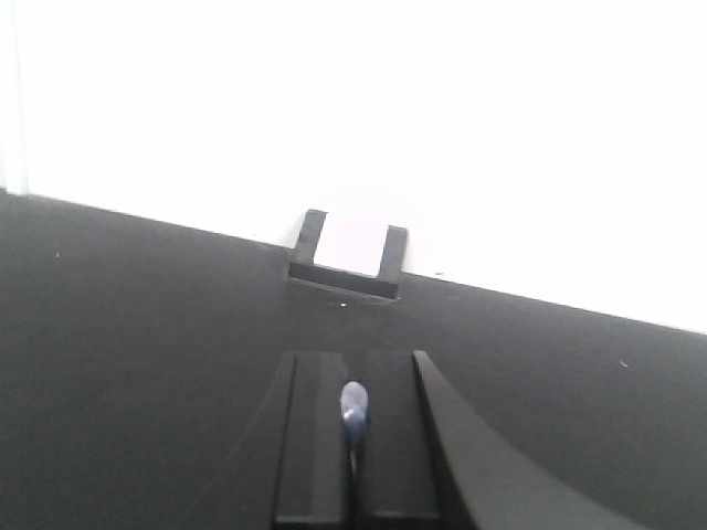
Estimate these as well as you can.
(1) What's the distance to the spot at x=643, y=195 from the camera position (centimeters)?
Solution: ~68.2cm
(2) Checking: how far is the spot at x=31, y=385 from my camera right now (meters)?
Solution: ~0.458m
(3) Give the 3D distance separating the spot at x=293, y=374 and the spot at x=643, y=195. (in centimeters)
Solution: ~69.1cm
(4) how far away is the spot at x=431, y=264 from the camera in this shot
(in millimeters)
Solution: ~761mm
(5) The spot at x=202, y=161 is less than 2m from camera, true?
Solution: yes
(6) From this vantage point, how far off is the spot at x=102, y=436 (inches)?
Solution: ~16.6in
